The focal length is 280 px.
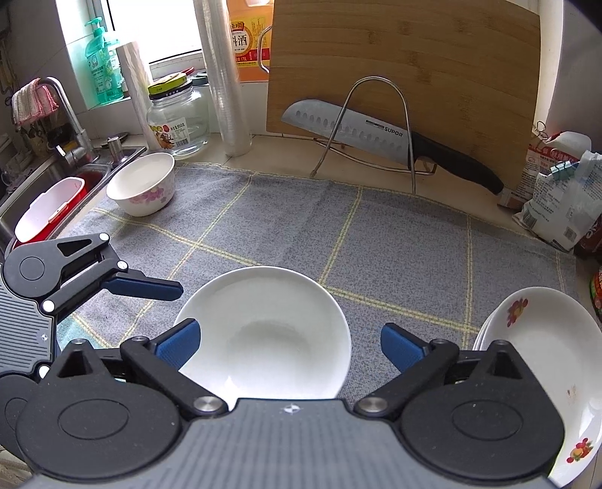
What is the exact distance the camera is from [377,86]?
0.893 feet

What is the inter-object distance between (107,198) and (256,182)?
277 millimetres

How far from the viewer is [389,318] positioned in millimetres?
232

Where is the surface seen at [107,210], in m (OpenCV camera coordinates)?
(-0.297, -0.075, 0.375)

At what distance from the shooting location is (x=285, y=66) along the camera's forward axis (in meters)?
0.307

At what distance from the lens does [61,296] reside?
117 mm

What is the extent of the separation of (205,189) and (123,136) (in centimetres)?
44.9

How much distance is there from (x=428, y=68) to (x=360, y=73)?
0.274 ft

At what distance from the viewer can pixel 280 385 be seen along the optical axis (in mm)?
145

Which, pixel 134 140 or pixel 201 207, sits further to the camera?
pixel 134 140

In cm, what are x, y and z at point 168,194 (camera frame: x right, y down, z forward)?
(-16.9, -8.6, 35.0)

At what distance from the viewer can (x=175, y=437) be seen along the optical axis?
0.142 feet

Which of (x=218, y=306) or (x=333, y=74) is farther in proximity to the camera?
(x=333, y=74)

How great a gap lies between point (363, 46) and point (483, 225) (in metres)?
0.265

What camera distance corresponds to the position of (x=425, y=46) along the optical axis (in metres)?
0.226

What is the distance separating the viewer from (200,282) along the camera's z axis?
10.89 inches

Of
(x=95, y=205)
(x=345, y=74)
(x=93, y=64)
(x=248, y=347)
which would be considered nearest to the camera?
(x=248, y=347)

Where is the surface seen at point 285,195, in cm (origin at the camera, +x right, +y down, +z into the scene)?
(-0.8, -8.0, 35.3)

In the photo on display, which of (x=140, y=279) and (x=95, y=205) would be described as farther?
(x=95, y=205)

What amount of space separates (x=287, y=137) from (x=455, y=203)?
30.5 cm

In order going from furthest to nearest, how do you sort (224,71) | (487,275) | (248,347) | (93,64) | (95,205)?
(93,64) → (95,205) → (224,71) → (487,275) → (248,347)

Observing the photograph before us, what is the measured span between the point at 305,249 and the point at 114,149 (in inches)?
19.72

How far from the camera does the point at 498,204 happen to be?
0.312 metres
